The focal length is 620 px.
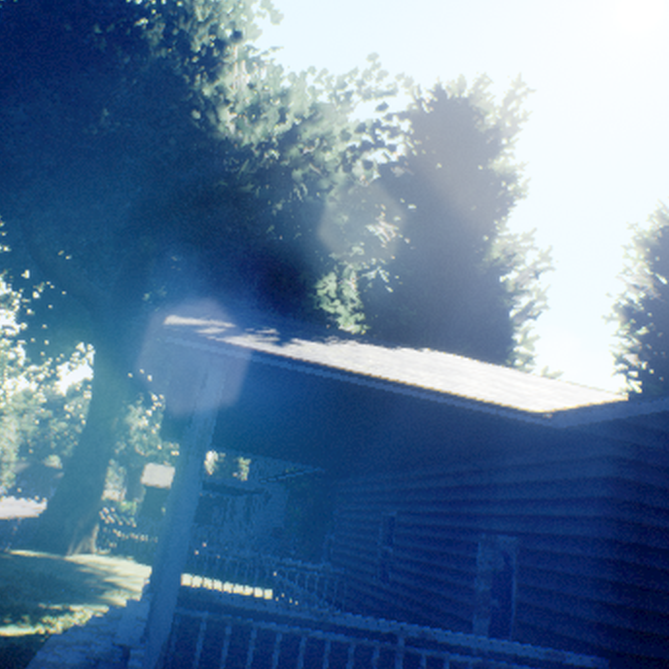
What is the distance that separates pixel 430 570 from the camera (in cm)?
1223

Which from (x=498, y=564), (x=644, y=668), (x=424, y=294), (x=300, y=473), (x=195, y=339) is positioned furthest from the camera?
(x=424, y=294)

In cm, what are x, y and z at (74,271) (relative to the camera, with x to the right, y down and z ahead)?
(-990, -245, 2284)

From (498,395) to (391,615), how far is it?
7624mm

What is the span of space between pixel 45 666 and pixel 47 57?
19.6m

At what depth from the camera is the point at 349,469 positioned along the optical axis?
55.5ft

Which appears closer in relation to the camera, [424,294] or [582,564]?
[582,564]

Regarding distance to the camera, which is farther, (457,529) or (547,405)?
(457,529)

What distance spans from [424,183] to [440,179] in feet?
6.86

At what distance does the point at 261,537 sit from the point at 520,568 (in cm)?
3133

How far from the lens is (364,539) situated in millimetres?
16221

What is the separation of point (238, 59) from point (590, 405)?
913 inches

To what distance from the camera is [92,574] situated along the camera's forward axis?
22937 millimetres

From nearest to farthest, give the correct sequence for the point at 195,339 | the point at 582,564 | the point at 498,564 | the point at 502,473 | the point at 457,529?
1. the point at 195,339
2. the point at 582,564
3. the point at 502,473
4. the point at 457,529
5. the point at 498,564

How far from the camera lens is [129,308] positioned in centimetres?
2862

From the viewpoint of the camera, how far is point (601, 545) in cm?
792

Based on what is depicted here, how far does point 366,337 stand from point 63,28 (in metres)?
17.3

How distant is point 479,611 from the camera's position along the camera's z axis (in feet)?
34.0

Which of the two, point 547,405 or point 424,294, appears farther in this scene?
point 424,294

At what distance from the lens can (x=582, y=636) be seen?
7.95 meters

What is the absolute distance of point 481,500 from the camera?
10913 mm

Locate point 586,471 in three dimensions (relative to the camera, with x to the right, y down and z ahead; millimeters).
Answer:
(3196, 1713, 8441)

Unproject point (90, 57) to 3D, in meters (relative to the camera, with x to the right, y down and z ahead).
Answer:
(-9.08, -10.32, 21.69)
